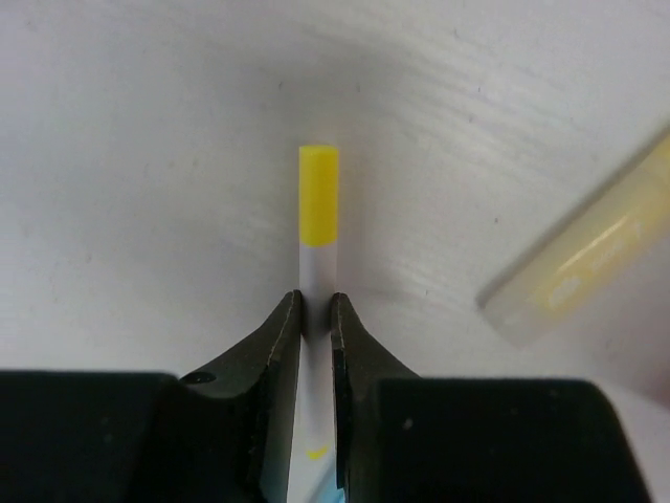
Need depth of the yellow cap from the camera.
around 129 millimetres

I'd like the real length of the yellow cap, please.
around 32 millimetres

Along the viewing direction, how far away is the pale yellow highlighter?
around 142 millimetres

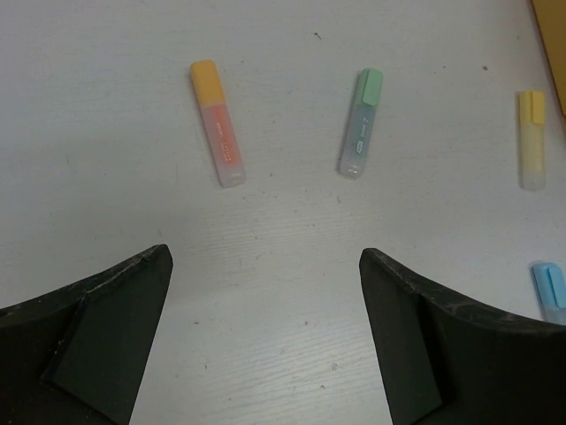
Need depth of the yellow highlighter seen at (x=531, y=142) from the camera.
around 383 millimetres

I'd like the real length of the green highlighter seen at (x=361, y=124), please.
around 115 millimetres

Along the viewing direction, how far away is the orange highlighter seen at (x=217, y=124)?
around 308 millimetres

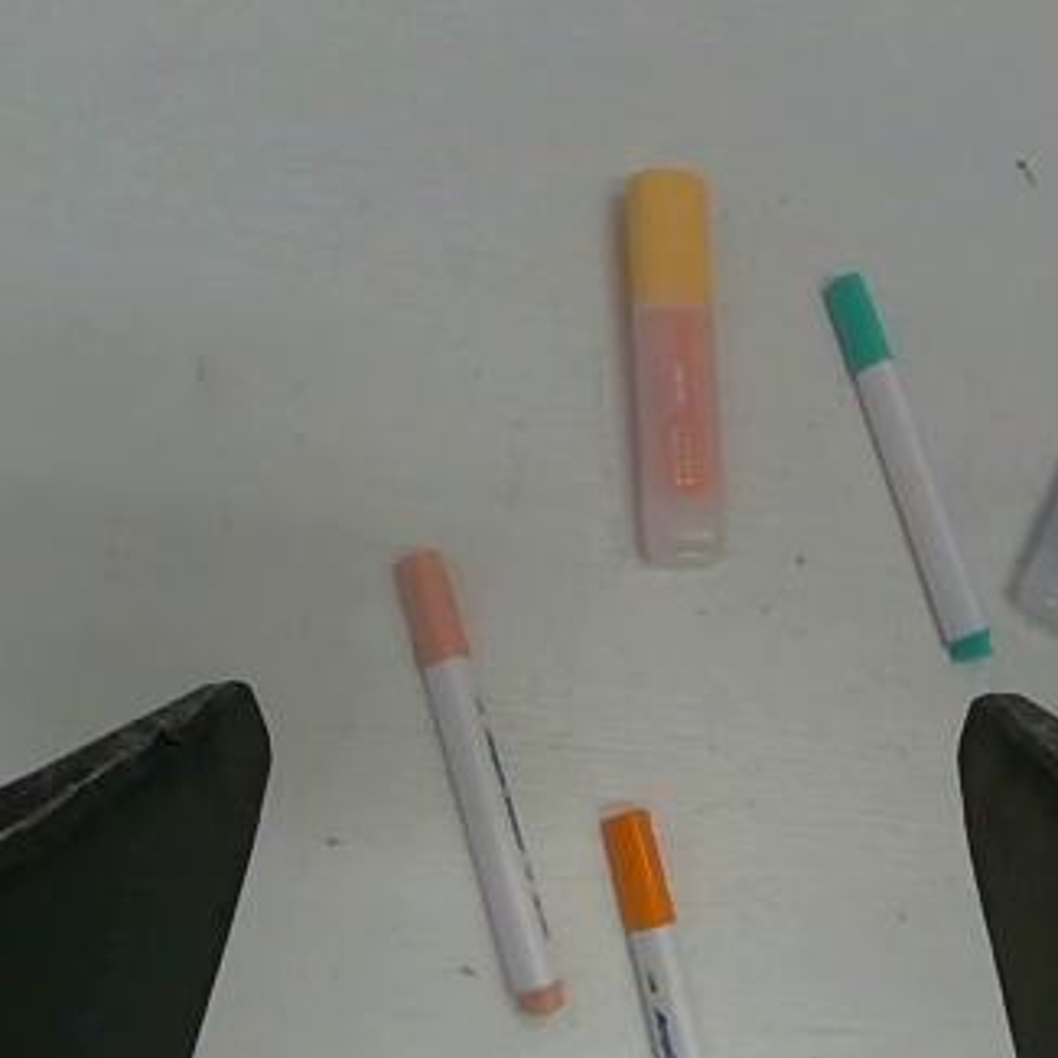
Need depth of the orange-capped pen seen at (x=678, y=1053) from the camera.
around 323 millimetres

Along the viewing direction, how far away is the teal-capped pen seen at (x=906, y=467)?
around 380 millimetres

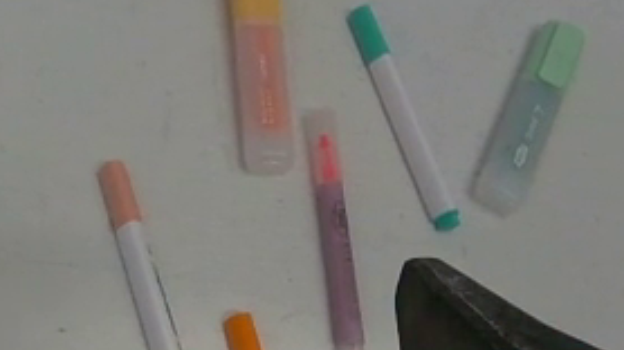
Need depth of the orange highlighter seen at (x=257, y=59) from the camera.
around 424 millimetres

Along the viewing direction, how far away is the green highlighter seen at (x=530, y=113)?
around 441 millimetres

